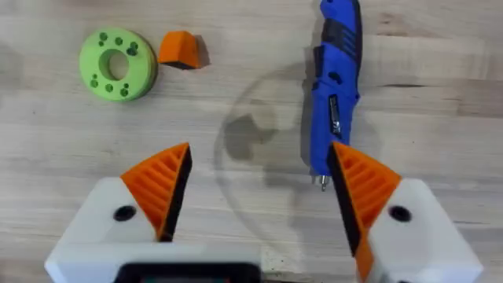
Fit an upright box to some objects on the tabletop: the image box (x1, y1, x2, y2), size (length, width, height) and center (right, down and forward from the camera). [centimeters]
- orange plastic block: [158, 31, 200, 70], [3.9, 2.7, 8.6], [-7.6, -9.8, 31.9] cm

